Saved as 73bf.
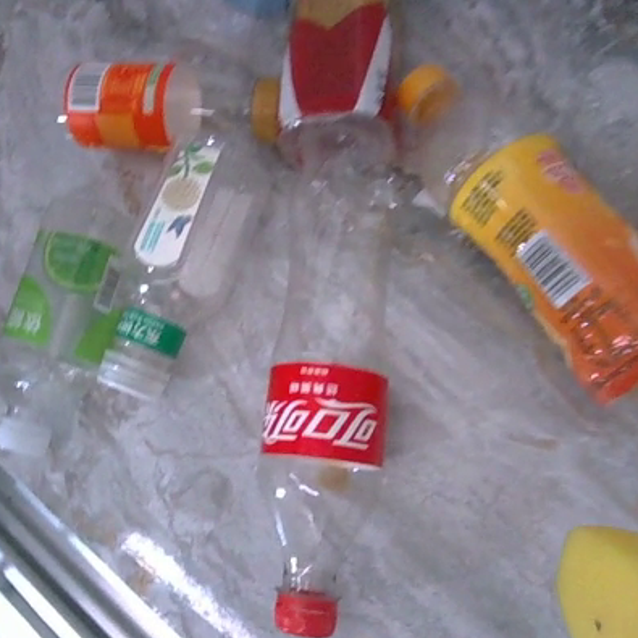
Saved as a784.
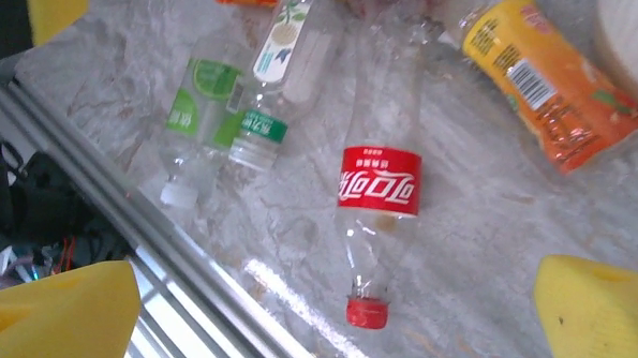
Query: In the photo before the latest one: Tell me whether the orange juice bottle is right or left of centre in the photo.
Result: right
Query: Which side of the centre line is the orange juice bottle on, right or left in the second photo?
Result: right
